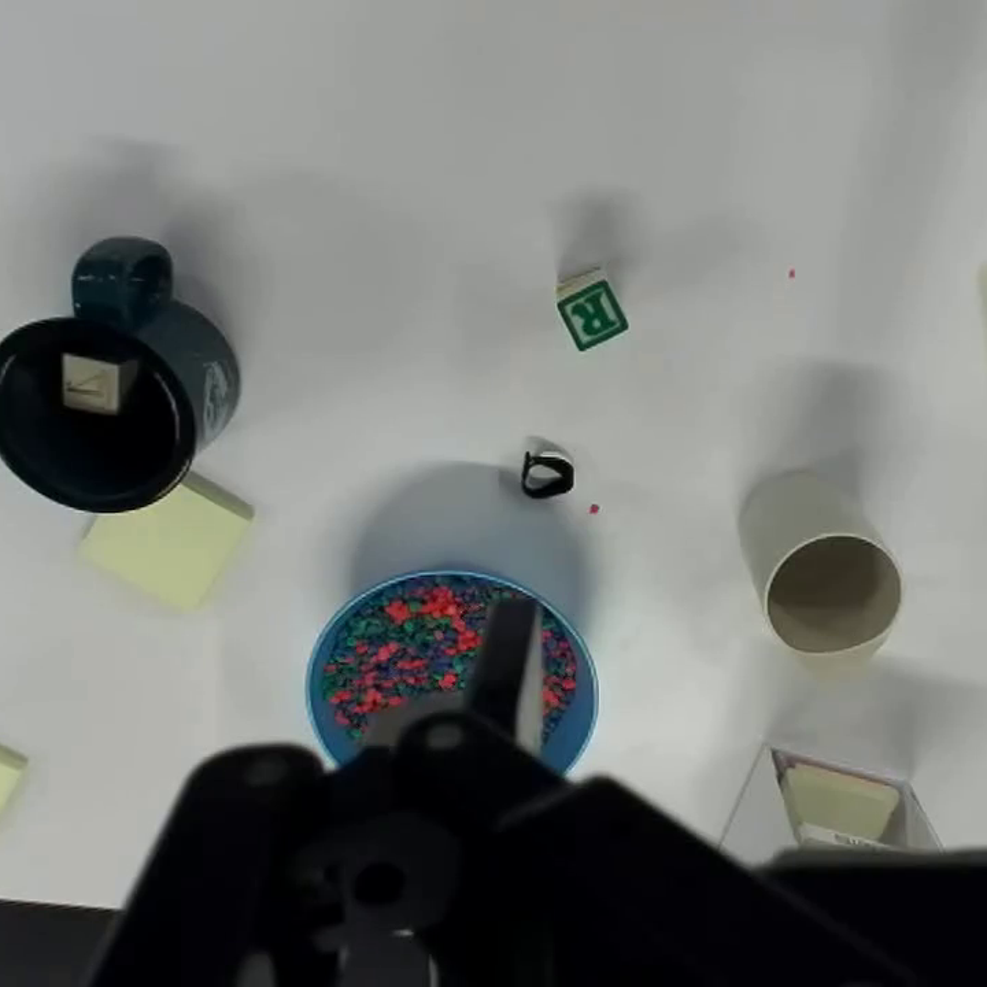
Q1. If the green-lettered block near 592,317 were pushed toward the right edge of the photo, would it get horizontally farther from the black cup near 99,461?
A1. Yes

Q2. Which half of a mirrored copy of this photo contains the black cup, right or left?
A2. Right

